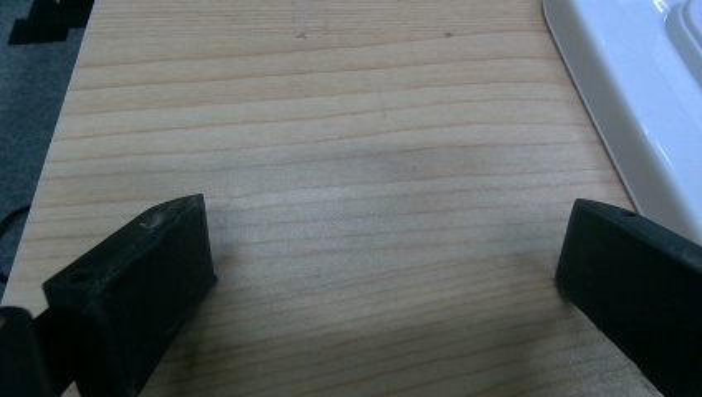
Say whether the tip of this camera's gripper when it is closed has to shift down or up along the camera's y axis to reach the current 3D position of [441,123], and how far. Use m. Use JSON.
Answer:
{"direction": "up", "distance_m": 0.032}

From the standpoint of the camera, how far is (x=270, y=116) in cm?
11.8

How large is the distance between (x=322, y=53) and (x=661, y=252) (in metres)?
0.113

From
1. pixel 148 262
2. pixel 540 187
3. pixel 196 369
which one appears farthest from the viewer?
pixel 540 187

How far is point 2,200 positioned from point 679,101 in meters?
1.130

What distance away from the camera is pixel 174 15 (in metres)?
0.138

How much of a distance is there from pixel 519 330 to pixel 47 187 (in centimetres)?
14.0

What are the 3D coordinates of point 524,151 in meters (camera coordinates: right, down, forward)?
(0.055, -0.015, 0.113)

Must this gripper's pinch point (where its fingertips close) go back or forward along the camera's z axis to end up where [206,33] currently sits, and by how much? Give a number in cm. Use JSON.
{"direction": "forward", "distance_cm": 2.1}

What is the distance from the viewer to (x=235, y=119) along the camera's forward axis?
11.8 cm

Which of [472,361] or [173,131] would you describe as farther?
[173,131]

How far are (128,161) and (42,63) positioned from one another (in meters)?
1.215

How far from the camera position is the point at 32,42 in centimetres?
100.6

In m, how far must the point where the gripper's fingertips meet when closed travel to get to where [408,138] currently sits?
0.028

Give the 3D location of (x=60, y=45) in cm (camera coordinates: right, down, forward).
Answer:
(-81.7, -43.2, 100.2)

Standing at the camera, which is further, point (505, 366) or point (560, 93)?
point (560, 93)

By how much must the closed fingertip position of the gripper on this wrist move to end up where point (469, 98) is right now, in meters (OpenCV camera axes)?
(0.031, -0.042, 0.008)

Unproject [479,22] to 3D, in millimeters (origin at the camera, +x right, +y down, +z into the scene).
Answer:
(49, -68, 138)

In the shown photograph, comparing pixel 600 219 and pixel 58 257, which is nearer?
pixel 600 219

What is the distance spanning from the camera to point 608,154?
11.3 centimetres

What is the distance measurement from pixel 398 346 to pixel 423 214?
0.037 meters

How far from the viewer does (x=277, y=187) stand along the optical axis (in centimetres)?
10.8

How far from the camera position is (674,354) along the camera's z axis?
0.061 meters

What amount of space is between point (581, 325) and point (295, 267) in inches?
2.98

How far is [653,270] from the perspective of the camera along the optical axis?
6.3 cm

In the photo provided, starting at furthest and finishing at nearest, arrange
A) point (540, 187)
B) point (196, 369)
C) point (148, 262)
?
point (540, 187) → point (196, 369) → point (148, 262)

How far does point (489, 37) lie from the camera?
0.440ft
